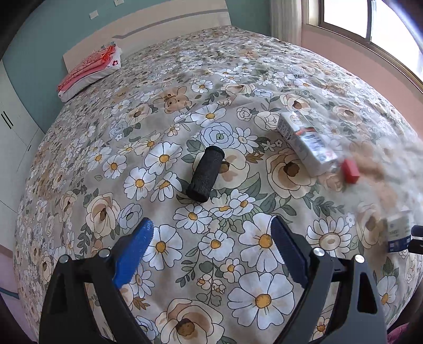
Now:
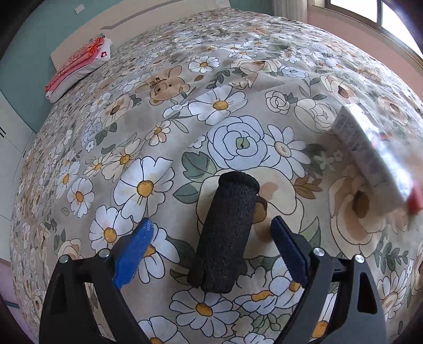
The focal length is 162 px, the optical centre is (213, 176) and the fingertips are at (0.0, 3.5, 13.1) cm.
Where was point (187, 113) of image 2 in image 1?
[189, 119]
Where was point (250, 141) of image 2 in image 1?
[224, 135]
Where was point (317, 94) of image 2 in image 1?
[273, 107]
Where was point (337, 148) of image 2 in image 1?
[278, 139]
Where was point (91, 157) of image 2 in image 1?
[121, 144]
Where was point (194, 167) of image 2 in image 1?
[193, 146]
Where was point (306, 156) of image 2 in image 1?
[256, 143]
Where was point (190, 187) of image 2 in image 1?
[190, 155]
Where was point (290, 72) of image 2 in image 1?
[260, 93]
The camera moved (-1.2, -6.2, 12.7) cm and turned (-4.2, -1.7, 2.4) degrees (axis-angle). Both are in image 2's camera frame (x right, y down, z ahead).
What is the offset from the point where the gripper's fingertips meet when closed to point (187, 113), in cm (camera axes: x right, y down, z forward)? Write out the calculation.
Match in image 1: (189, 119)
Lens distortion: small
With the camera's turn undone = (189, 119) rotated by (4.2, 1.7, -2.4) degrees = (191, 107)
Parallax in y = 107 - 113 = -6 px, too small to triangulate
Estimated depth: about 19.8 cm
Right of the camera: about -3.4 cm
Down from the camera: about -8.2 cm
Offset = (right, down, depth) - fingertips = (-3.4, -8.2, 19.8) - (0.0, 3.5, 13.1) = (-3.4, -11.7, 6.7) cm
Between the fingers? no
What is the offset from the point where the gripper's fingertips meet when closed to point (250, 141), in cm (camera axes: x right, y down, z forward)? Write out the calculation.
Match in image 1: (224, 135)
Lens distortion: small
With the camera's turn undone = (224, 135) rotated by (4.2, 1.7, -2.4) degrees = (227, 121)
Parallax in x = 227 - 250 = -23 px
Pixels from centre = 227 - 213 = 14 px
Depth = (focal length * move right - pixels from centre * move ahead) / parallax = (162 * (-1.2) - 14 * 12.7) / (-23) = (-194.4 - 177.8) / (-23) = -372.2 / (-23) = 16.2 cm
Right of the camera = (x - centre x) * depth / focal length = (250 - 213) * 16.2 / 162 = 3.7 cm
Down from the camera = (y - centre y) * depth / focal length = (141 - 176) * 16.2 / 162 = -3.5 cm
Offset = (right, down, depth) - fingertips = (3.7, -3.5, 16.2) - (0.0, 3.5, 13.1) = (3.7, -7.0, 3.1) cm
Between the fingers? no
